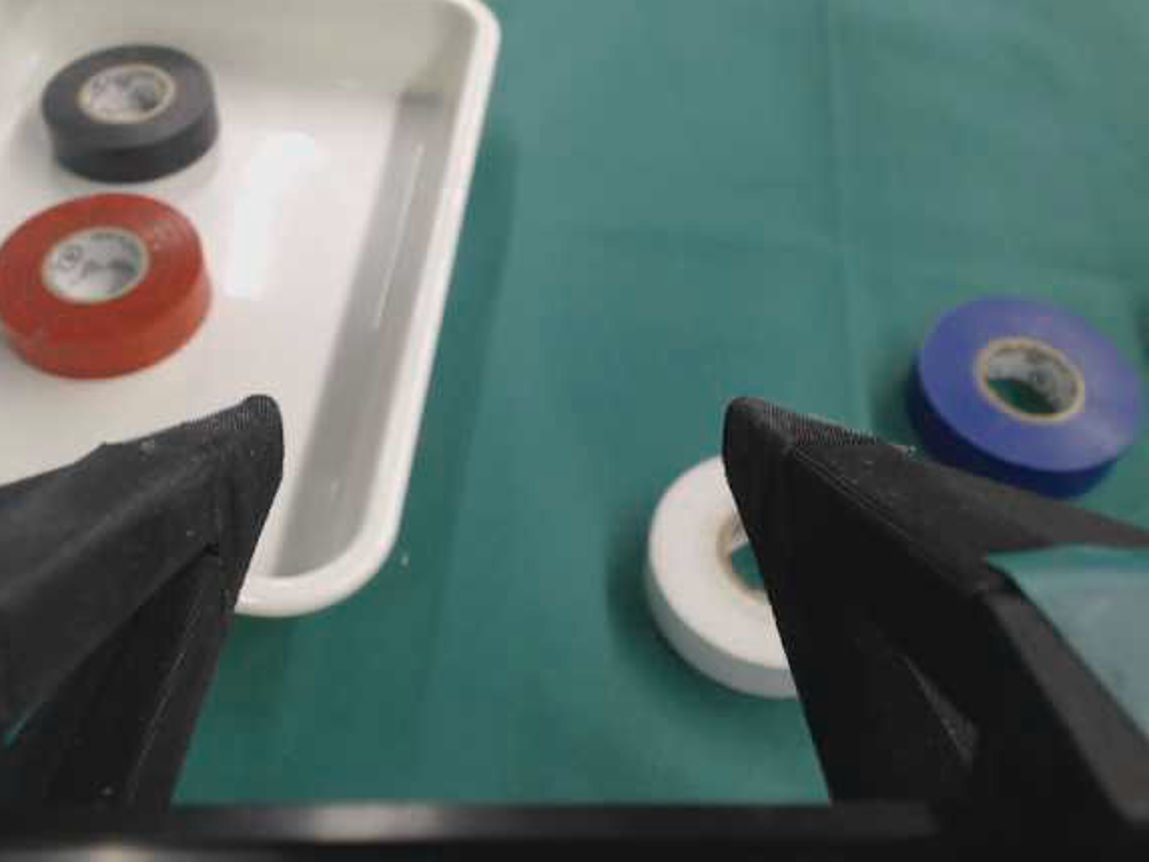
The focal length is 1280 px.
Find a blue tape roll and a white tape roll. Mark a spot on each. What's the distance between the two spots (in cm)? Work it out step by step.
Blue tape roll: pixel (991, 349), depth ≈ 43.4 cm
White tape roll: pixel (718, 622), depth ≈ 36.2 cm
Offset in the image plane ≈ 13.2 cm
Depth offset = 43.4 - 36.2 = 7.2 cm
Distance = sqrt(offset in the image plane^2 + depth offset^2) = sqrt(13.2^2 + 7.2^2) = 15.0 cm
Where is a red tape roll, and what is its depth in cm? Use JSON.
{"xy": [99, 281], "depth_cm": 44.2}
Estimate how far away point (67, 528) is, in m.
0.111
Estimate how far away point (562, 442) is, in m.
0.425
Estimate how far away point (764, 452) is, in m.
0.146
